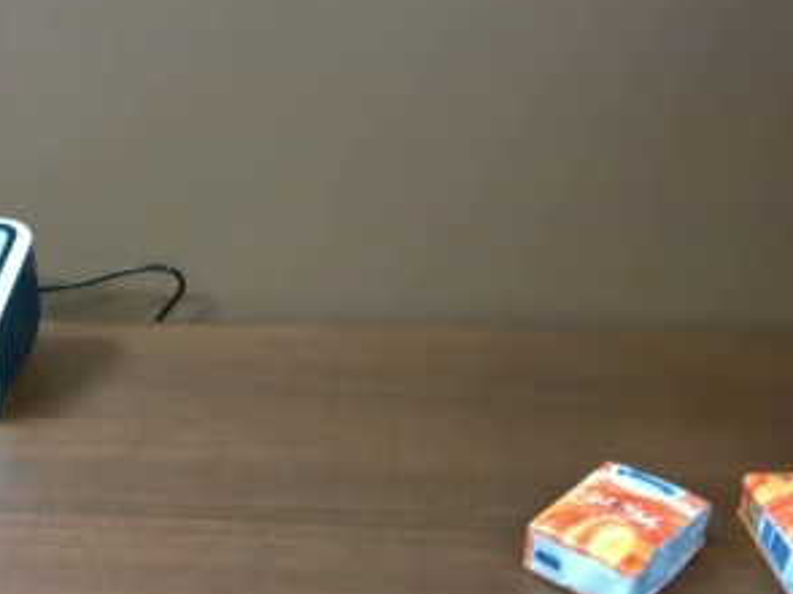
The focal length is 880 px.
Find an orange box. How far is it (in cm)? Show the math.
Location: (619, 538)
Opposite edges: (551, 502), (684, 569)
Span in pixels = sqrt((684 - 551)**2 + (569 - 502)**2) = 149 px
Physical span ~ 6.3 cm
Distance from the camera = focal length * physical span / span in pixels = 880 * 6.3 / 149 = 37.2 cm
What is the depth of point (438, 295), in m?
0.64
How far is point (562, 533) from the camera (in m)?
0.38
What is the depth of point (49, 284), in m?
0.64
